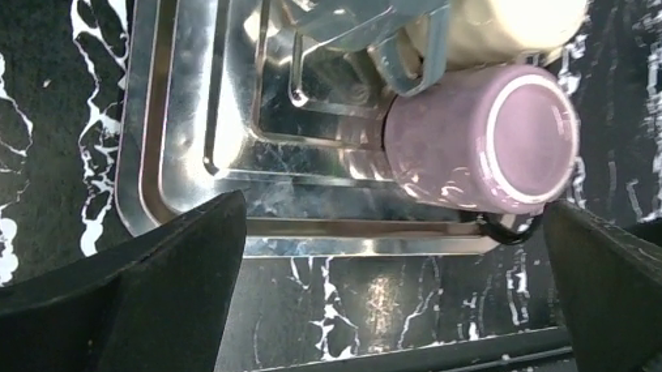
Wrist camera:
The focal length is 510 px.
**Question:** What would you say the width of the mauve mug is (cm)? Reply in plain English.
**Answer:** 7.9 centimetres wide.

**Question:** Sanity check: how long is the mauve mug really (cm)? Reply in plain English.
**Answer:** Around 11.7 centimetres, longest side.

